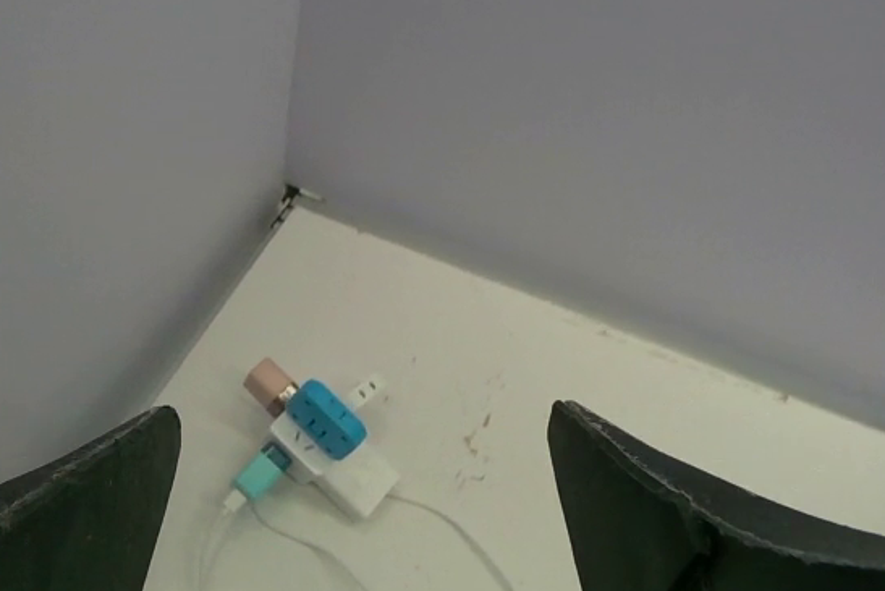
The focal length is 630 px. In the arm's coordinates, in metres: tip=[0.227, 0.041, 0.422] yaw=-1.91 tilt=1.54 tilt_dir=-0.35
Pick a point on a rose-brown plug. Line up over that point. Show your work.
Rose-brown plug: at (269, 386)
Spot straight below the gripper: below the image
Offset right in the image ≈ -0.036 m
Offset up in the image ≈ 0.220 m
Image right, in the arm's axes = (cos(yaw), sin(yaw)) = (cos(-1.91), sin(-1.91)) = (-0.333, -0.943)
Image up, in the arm's axes = (-sin(yaw), cos(yaw)) = (0.943, -0.333)
Move = offset right · image right + offset up · image up = -0.036 · (-0.333, -0.943) + 0.220 · (0.943, -0.333) = (0.219, -0.039) m
Target = tip + move = (0.227, 0.041) + (0.219, -0.039) = (0.446, 0.002) m
Length of the move = √(0.219² + (-0.039)²) = 0.222 m
Lined up to begin with (within 0.02 m)? 0.222 ≥ 0.02, so no
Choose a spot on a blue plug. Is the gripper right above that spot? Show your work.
Blue plug: at (319, 420)
Spot straight below the gripper: below the image
Offset right in the image ≈ 0.006 m
Offset up in the image ≈ 0.174 m
Image right, in the arm's axes = (cos(yaw), sin(yaw)) = (cos(-1.91), sin(-1.91)) = (-0.333, -0.943)
Image up, in the arm's axes = (-sin(yaw), cos(yaw)) = (0.943, -0.333)
Move = offset right · image right + offset up · image up = 0.006 · (-0.333, -0.943) + 0.174 · (0.943, -0.333) = (0.162, -0.064) m
Target = tip + move = (0.227, 0.041) + (0.162, -0.064) = (0.389, -0.023) m
Length of the move = √(0.162² + (-0.064)²) = 0.174 m
Lined up (within 0.02 m)? 0.174 ≥ 0.02, so no
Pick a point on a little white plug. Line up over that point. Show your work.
Little white plug: at (369, 387)
Spot straight below the gripper: below the image
Offset right in the image ≈ 0.050 m
Offset up in the image ≈ 0.229 m
Image right, in the arm's axes = (cos(yaw), sin(yaw)) = (cos(-1.91), sin(-1.91)) = (-0.333, -0.943)
Image up, in the arm's axes = (-sin(yaw), cos(yaw)) = (0.943, -0.333)
Move = offset right · image right + offset up · image up = 0.050 · (-0.333, -0.943) + 0.229 · (0.943, -0.333) = (0.199, -0.123) m
Target = tip + move = (0.227, 0.041) + (0.199, -0.123) = (0.426, -0.082) m
Length of the move = √(0.199² + (-0.123)²) = 0.234 m
Lined up to begin with (within 0.02 m)? 0.234 ≥ 0.02, so no
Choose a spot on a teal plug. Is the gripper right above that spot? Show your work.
Teal plug: at (258, 476)
Spot straight below the gripper: below the image
Offset right in the image ≈ -0.037 m
Offset up in the image ≈ 0.149 m
Image right, in the arm's axes = (cos(yaw), sin(yaw)) = (cos(-1.91), sin(-1.91)) = (-0.333, -0.943)
Image up, in the arm's axes = (-sin(yaw), cos(yaw)) = (0.943, -0.333)
Move = offset right · image right + offset up · image up = -0.037 · (-0.333, -0.943) + 0.149 · (0.943, -0.333) = (0.153, -0.015) m
Target = tip + move = (0.227, 0.041) + (0.153, -0.015) = (0.380, 0.026) m
Length of the move = √(0.153² + (-0.015)²) = 0.154 m
Lined up (within 0.02 m)? 0.154 ≥ 0.02, so no
